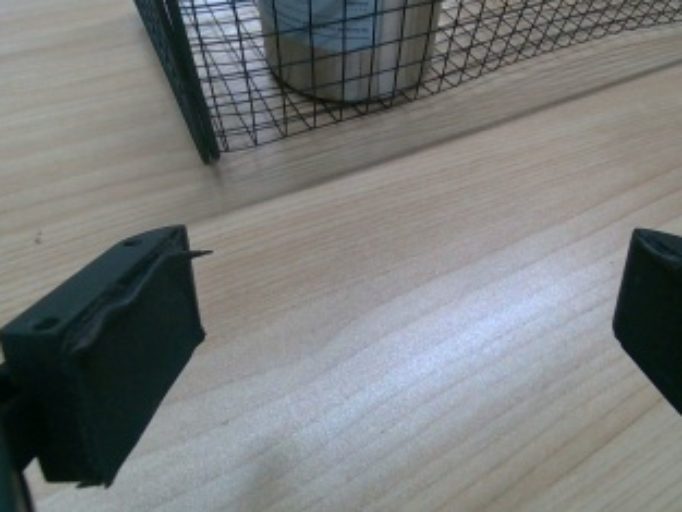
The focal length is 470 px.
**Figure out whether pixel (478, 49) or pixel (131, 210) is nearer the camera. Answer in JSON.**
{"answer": "pixel (131, 210)"}

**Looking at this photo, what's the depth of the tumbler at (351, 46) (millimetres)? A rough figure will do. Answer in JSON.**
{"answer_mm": 202}

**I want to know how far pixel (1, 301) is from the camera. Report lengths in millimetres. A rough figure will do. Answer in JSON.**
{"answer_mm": 173}

